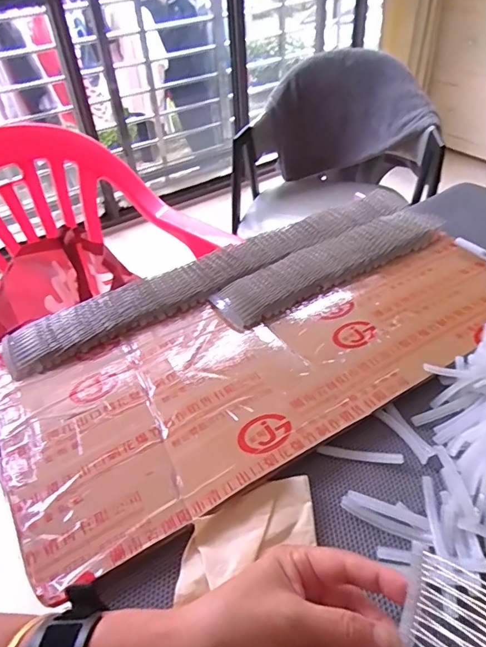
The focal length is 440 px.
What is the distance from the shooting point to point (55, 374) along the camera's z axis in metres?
0.443

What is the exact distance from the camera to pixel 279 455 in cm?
35.3

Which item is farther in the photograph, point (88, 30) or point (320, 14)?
point (320, 14)

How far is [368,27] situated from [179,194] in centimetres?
136.8

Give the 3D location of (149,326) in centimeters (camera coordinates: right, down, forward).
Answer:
(-10.3, 0.3, 48.5)

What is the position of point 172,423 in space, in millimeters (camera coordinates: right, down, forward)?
(-62, 87, 388)

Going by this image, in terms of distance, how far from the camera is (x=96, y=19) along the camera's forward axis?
5.771ft

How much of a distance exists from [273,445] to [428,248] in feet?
1.108

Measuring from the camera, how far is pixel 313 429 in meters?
0.369

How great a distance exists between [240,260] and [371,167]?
3.570 feet

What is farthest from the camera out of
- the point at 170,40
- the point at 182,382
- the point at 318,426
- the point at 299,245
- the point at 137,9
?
the point at 170,40

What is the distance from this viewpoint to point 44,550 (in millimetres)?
317

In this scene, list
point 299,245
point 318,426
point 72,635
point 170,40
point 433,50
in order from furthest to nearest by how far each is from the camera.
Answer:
point 433,50 > point 170,40 > point 299,245 > point 318,426 > point 72,635

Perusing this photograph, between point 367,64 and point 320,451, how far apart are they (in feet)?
4.024

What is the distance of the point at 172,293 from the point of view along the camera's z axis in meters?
0.502

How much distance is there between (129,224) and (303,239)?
5.501 ft

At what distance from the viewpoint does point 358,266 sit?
52.2 cm

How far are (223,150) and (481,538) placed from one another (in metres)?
2.316

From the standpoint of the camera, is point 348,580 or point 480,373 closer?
point 348,580

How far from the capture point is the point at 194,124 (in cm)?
224.6

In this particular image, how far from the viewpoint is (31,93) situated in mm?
1780

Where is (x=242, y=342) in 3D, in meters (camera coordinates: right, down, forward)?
(0.000, 0.019, 0.453)

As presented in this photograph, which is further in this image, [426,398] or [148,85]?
[148,85]
